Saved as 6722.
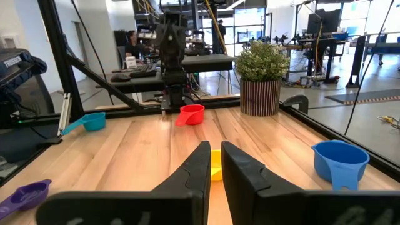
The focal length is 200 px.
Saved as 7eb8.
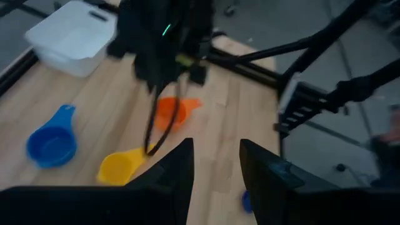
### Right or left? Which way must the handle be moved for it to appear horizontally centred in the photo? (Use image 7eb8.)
right

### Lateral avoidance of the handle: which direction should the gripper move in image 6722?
left

